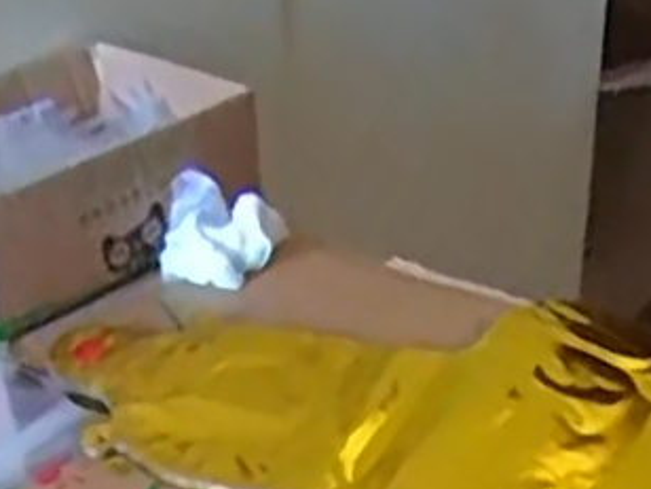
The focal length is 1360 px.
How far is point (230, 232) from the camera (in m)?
0.662
